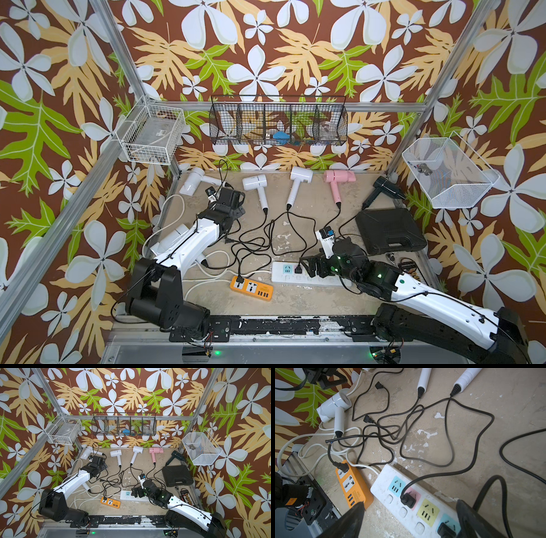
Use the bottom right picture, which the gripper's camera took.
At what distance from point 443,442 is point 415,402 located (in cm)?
18.6

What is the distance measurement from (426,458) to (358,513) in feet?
0.651

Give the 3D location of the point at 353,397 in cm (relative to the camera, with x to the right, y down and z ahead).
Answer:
(-29.6, -27.1, 49.9)

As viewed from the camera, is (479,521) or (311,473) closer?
(479,521)

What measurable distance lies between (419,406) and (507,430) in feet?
0.805

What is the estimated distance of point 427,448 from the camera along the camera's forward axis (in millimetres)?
266

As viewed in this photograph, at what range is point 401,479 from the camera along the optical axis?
0.225 metres

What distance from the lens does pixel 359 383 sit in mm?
532

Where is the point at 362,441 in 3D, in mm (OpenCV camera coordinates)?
(-172, -38, 347)

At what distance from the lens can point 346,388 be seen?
0.588m

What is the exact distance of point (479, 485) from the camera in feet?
0.657

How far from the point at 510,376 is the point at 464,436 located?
8.44 inches

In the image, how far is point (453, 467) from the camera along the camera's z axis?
0.750ft

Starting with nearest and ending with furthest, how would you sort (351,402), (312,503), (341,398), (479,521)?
(479,521)
(312,503)
(341,398)
(351,402)

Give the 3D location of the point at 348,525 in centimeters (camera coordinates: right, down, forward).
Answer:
(-4.7, 5.2, 7.3)

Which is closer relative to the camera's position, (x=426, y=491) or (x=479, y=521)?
(x=479, y=521)

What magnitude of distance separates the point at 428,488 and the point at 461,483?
0.239ft

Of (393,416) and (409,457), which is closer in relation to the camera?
(409,457)

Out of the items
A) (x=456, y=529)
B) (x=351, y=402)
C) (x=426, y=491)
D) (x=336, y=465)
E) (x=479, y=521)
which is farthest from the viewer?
(x=351, y=402)

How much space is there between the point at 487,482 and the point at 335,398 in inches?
23.63

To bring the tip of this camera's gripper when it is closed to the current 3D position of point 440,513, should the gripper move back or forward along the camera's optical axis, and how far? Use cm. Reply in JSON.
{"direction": "forward", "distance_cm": 8.4}

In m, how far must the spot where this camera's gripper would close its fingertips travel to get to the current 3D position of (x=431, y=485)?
0.146

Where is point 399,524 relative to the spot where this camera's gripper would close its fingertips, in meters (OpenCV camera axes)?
(-0.024, 0.105, 0.126)

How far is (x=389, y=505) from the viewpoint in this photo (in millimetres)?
213

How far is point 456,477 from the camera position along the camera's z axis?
219 millimetres

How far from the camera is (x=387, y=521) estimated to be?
0.760 ft

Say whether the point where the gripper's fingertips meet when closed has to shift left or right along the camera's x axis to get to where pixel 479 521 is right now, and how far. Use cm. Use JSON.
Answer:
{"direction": "right", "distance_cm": 4.8}
